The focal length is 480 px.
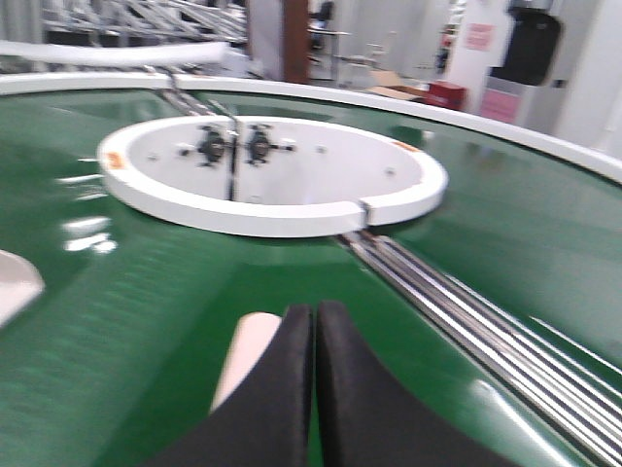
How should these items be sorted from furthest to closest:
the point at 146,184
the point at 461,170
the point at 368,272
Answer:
the point at 461,170 > the point at 146,184 > the point at 368,272

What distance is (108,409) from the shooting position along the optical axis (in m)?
0.381

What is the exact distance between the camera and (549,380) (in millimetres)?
471

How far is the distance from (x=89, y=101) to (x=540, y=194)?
113.2 cm

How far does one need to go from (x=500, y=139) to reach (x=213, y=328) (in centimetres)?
122.7

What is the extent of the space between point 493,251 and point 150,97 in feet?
3.593

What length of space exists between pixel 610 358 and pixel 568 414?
128 mm

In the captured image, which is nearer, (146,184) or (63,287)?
(63,287)

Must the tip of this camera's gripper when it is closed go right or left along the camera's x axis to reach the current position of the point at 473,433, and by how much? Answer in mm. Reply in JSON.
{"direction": "right", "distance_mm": 134}

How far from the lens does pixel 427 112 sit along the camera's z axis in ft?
5.239

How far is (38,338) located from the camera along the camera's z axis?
0.444 metres

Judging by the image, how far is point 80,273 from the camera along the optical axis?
1.790 ft

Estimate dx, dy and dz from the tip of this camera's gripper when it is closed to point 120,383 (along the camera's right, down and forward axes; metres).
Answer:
(-0.160, 0.110, 0.286)

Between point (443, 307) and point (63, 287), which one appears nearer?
point (63, 287)

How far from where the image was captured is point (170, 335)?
470 millimetres

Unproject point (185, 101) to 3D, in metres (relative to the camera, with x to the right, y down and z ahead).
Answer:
(-0.371, -0.340, 1.419)

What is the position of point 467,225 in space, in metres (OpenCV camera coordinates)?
(0.264, 0.014, 0.812)

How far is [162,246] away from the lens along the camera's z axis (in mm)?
621

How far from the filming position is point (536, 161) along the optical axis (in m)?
1.251

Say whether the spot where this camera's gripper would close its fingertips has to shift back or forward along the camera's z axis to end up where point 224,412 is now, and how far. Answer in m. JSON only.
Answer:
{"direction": "back", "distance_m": 0.046}

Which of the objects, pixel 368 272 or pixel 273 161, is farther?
pixel 273 161

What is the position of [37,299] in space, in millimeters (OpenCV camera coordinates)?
(-280, 84, 496)

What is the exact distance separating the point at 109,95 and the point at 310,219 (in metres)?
0.969

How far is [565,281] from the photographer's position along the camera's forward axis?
66.6 cm

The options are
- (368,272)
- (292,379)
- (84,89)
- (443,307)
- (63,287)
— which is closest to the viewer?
(292,379)

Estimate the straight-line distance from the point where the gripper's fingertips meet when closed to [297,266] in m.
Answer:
0.498

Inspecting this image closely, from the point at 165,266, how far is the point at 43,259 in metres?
0.138
